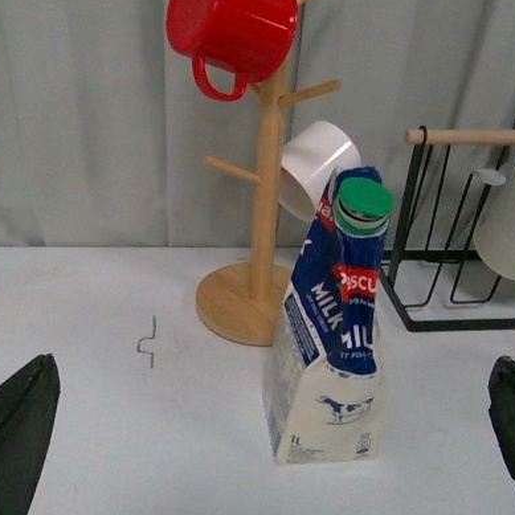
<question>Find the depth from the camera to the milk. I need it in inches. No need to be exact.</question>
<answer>Approx. 12 in.</answer>
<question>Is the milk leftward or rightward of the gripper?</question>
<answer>Right.</answer>
